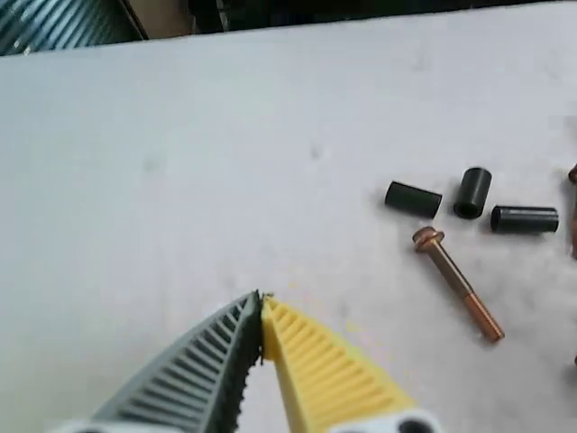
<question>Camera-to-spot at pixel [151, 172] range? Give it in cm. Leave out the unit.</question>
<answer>34.2</answer>
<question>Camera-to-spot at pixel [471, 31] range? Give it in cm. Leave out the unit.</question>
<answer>42.1</answer>
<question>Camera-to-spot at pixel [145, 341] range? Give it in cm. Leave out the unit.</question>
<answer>24.7</answer>
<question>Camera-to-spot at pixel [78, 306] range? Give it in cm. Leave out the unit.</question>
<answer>26.8</answer>
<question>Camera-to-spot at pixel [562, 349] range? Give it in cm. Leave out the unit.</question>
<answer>21.7</answer>
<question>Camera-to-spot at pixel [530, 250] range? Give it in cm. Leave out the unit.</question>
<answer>25.4</answer>
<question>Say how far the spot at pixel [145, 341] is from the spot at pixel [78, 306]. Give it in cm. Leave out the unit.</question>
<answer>5.8</answer>
